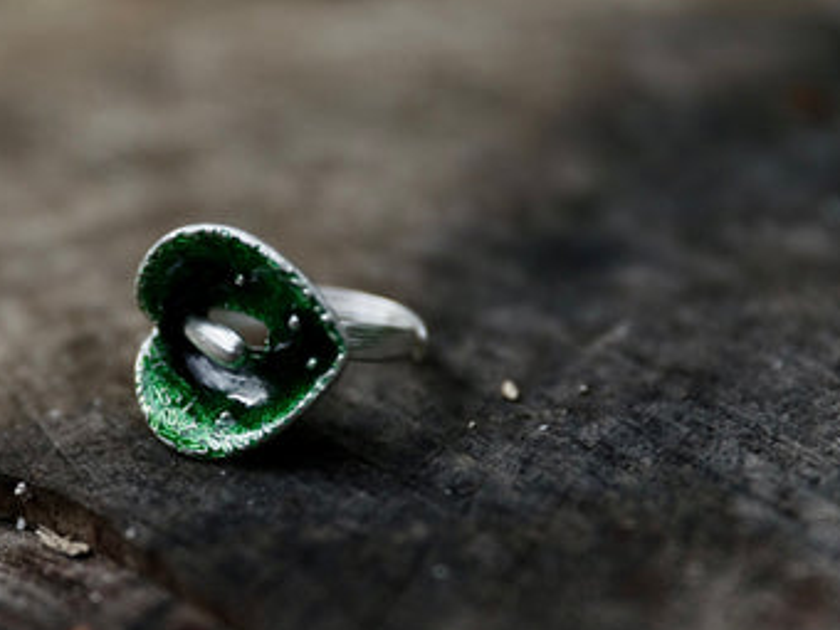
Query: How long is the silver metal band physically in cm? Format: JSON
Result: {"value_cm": 1.8}
